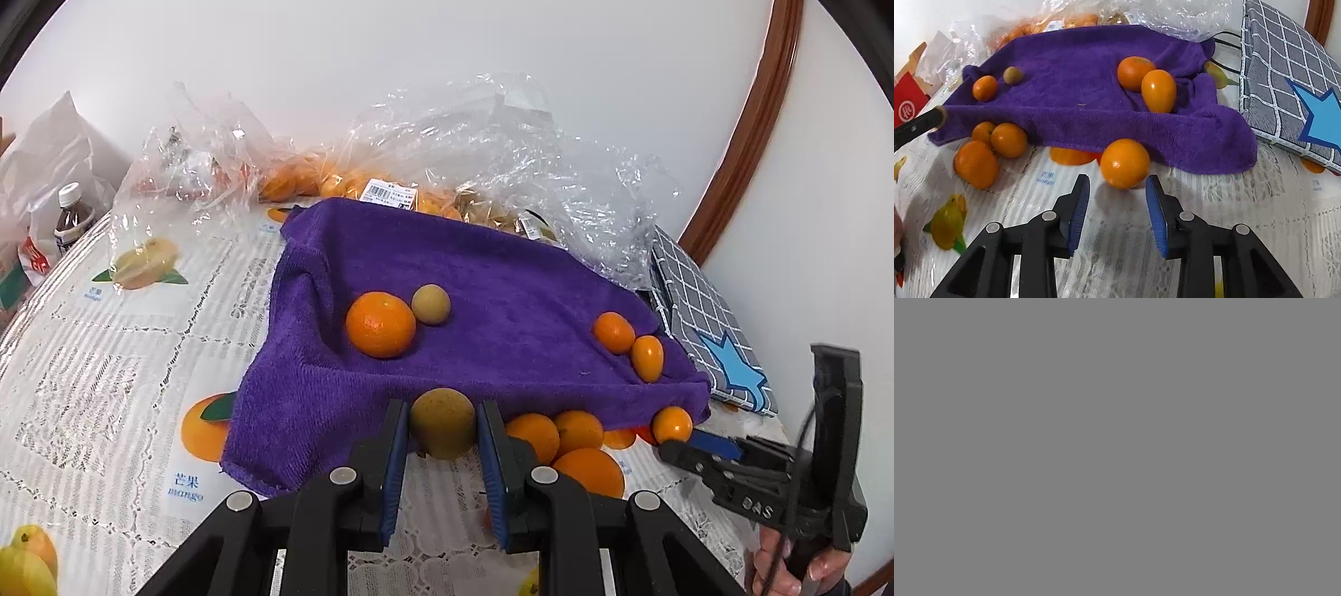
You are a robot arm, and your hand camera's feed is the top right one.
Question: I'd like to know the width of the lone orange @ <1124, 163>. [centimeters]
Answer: 3.3 centimetres

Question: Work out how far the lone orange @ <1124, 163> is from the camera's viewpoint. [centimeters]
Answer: 11.6 centimetres

